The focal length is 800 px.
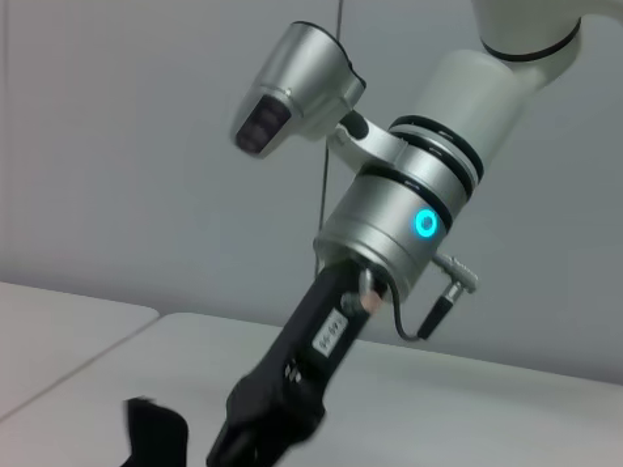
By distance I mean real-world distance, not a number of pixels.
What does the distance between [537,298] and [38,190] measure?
0.544 m

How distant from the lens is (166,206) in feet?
2.806

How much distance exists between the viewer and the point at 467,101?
18.47 inches

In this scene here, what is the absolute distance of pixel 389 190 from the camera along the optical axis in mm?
447

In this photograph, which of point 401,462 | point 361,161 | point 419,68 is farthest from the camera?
point 419,68

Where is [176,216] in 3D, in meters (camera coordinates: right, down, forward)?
(-0.146, -0.018, 0.856)

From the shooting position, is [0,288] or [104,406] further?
[0,288]

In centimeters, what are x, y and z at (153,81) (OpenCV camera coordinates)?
(-16.4, -15.8, 83.0)

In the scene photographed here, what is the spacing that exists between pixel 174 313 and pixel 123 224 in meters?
0.113

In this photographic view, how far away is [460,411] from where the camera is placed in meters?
0.678

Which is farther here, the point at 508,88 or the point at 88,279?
the point at 88,279

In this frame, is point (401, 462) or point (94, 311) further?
point (94, 311)

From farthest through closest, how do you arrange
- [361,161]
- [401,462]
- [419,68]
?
[419,68] → [401,462] → [361,161]

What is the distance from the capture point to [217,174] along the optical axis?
2.744 feet

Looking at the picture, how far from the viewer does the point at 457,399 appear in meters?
0.703

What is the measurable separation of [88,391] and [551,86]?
1.620ft

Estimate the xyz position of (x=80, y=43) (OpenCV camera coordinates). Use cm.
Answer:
(-24.2, -19.9, 83.8)

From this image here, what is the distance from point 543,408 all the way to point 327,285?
35.9cm

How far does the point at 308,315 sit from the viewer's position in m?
0.417

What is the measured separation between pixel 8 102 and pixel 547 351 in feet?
2.050

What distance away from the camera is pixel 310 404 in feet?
1.321

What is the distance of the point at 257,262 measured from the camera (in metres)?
0.847

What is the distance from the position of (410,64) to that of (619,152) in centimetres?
21.0
